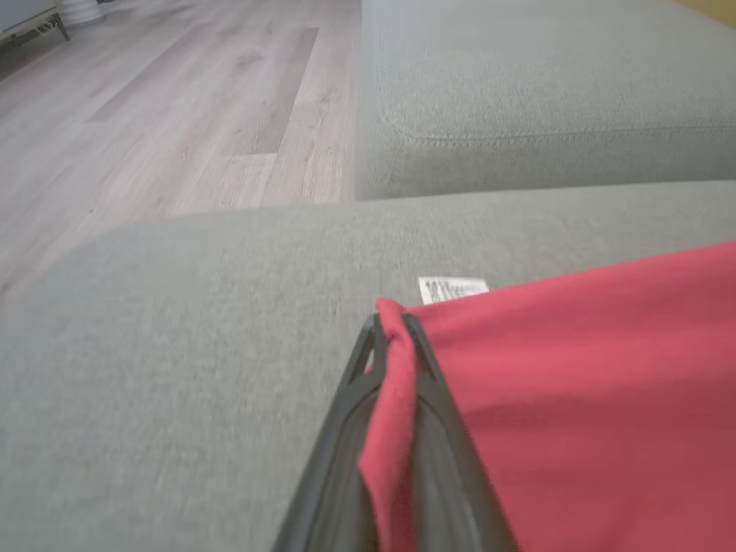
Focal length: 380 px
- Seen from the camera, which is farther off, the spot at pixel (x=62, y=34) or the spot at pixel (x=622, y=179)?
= spot at pixel (x=62, y=34)
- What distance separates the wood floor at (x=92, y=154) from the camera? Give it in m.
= 1.14
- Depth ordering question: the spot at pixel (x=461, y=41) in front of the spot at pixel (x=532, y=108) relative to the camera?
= No.
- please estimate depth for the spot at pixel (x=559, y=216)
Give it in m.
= 0.21
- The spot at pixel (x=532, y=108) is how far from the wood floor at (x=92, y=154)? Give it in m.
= 1.26
